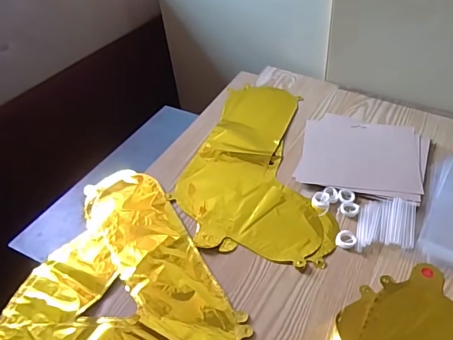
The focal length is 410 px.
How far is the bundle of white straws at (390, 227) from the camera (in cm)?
58.6
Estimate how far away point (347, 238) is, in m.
0.571
